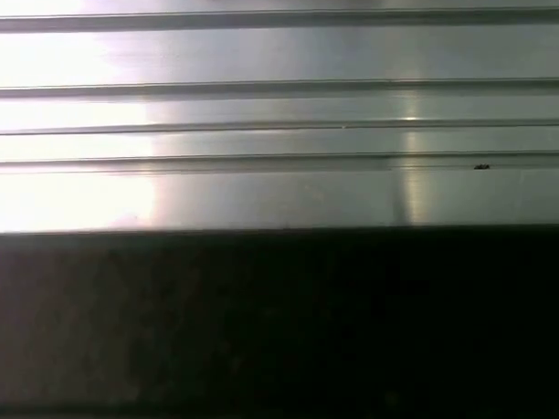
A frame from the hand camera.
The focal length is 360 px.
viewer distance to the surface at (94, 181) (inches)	7.9
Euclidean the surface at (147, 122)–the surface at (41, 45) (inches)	2.8
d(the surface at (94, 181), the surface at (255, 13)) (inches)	5.1
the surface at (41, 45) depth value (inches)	7.8
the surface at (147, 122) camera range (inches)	7.9
